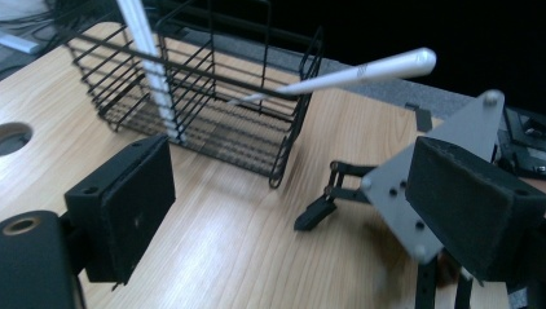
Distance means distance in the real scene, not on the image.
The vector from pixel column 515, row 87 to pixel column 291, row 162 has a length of 47.7 inches.
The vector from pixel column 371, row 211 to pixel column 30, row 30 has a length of 77.6 inches.
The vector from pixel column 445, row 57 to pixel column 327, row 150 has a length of 38.9 inches.
